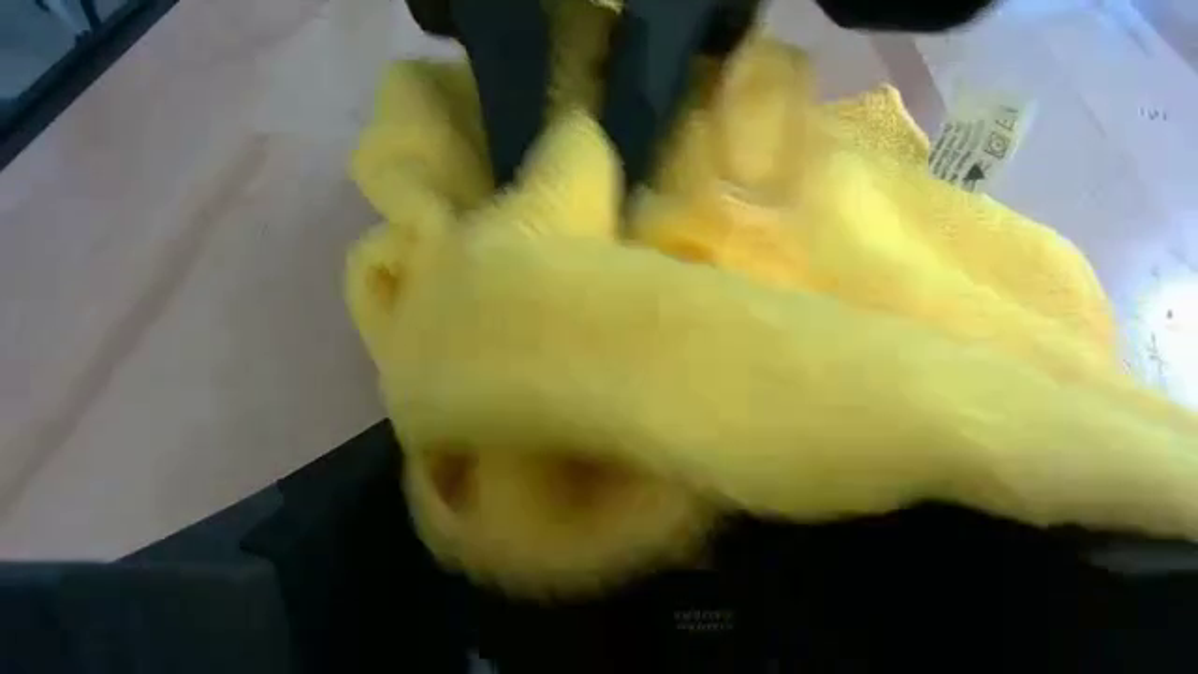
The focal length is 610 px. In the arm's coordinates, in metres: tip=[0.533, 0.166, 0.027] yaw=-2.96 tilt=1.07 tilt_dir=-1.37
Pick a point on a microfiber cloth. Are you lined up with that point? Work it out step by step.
Microfiber cloth: pixel (792, 339)
Spot straight below the gripper: (653, 440)
Offset right in the image ≈ 0.013 m
Offset up in the image ≈ -0.012 m, ignoring height (the point only appears above the landing spot because of the viewpoint)
Image right, in the arm's axes = (cos(yaw), sin(yaw)) = (cos(-2.96), sin(-2.96)) = (-0.984, -0.181)
Image up, in the arm's axes = (-sin(yaw), cos(yaw)) = (0.181, -0.984)
Move = offset right × image right + offset up × image up = 0.013 × (-0.984, -0.181) + (-0.012) × (0.181, -0.984) = (-0.015, 0.009) m
Goal = tip + move = (0.533, 0.166) + (-0.015, 0.009) = (0.518, 0.175) m
Length of the move = √((-0.015)² + 0.009²) = 0.017 m
Lined up (within 0.02 m)? 0.017 < 0.02, so yes
